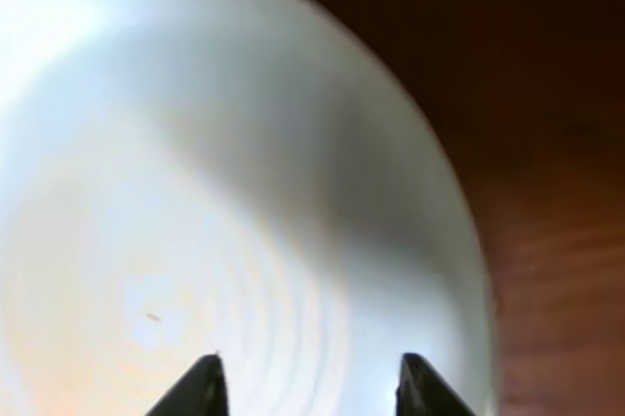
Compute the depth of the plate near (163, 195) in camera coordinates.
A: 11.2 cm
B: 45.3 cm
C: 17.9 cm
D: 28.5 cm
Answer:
C
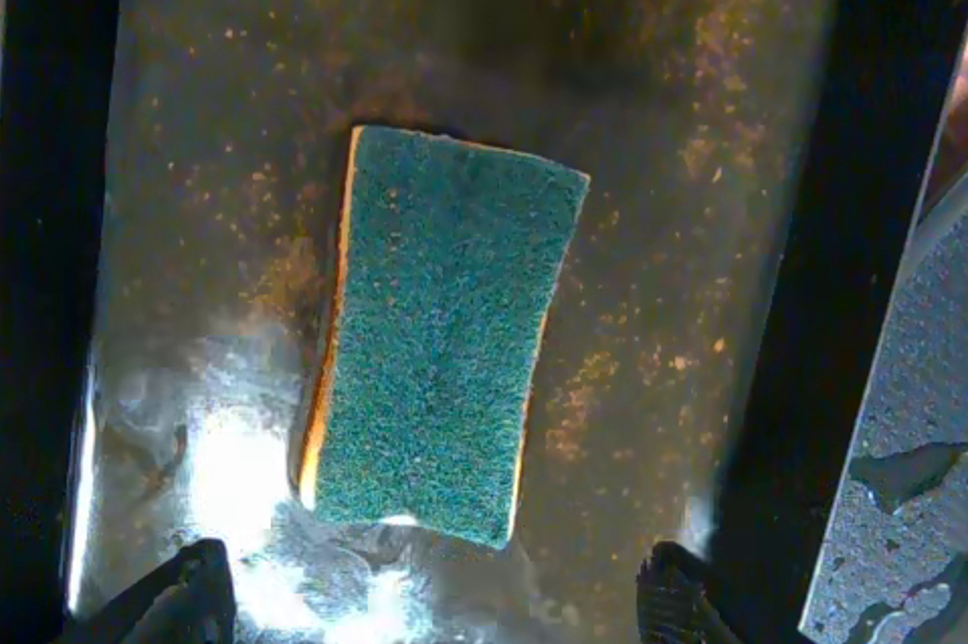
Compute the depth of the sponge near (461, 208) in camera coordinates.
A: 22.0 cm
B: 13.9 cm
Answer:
B
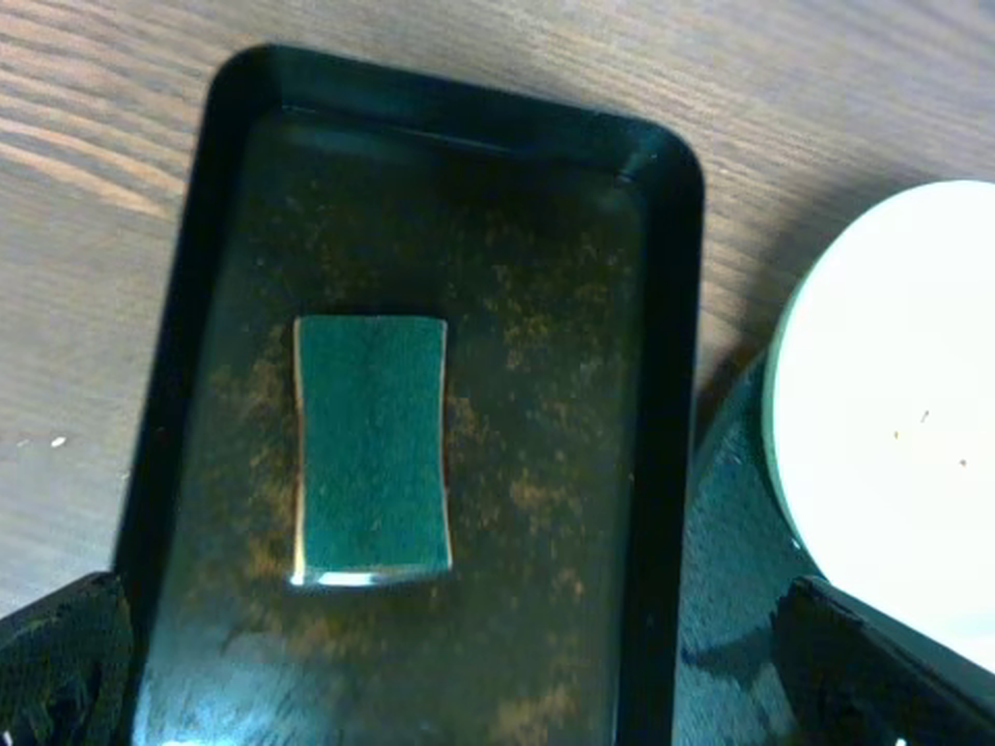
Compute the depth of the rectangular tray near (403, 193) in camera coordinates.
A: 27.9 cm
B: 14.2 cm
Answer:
A
